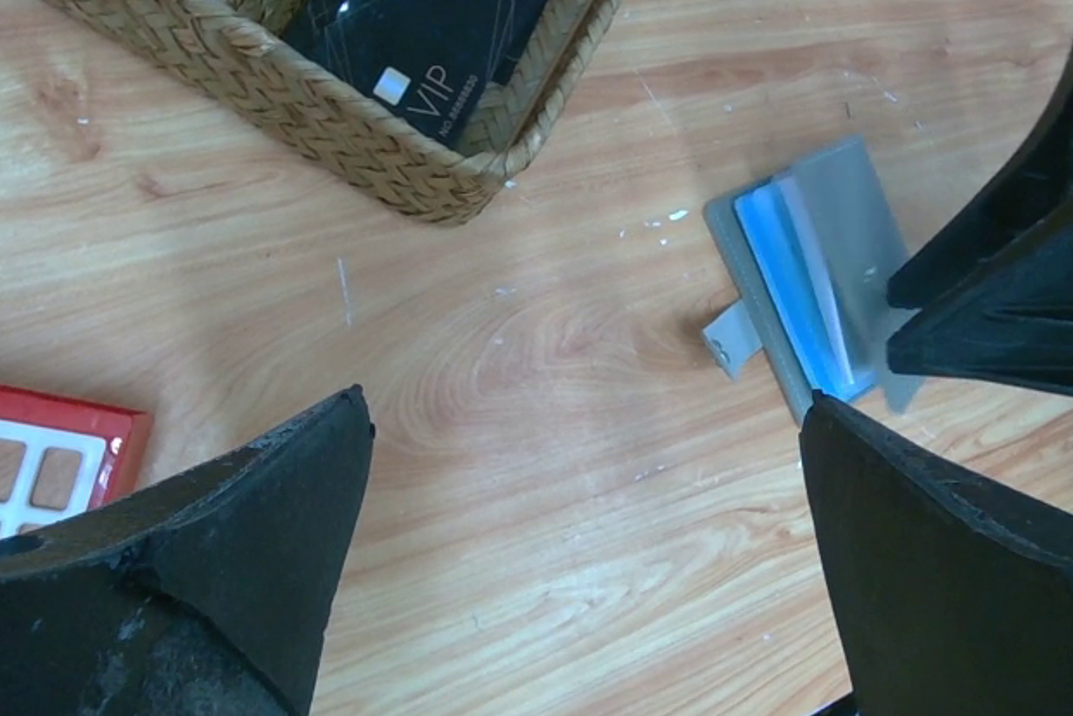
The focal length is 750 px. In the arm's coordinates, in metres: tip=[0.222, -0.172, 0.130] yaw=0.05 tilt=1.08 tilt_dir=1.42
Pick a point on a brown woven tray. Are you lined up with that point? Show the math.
Brown woven tray: pixel (206, 37)
Where the gripper would land, going straight down: (463, 421)
Gap right in the picture ≈ -0.083 m
Gap up in the picture ≈ 0.097 m
Picture right, in the arm's axes = (cos(yaw), sin(yaw)) = (cos(0.05), sin(0.05)) = (0.999, 0.050)
Picture up, in the arm's axes = (-sin(yaw), cos(yaw)) = (-0.050, 0.999)
Move = gap right * picture right + gap up * picture up = -0.083 * (0.999, 0.050) + 0.097 * (-0.050, 0.999) = (-0.088, 0.093) m
Goal = tip + move = (0.222, -0.172) + (-0.088, 0.093) = (0.134, -0.079) m
Distance to move = sqrt((-0.088)^2 + 0.093^2) = 0.128 m
Lined up (within 0.02 m)? 0.128 >= 0.02, so no
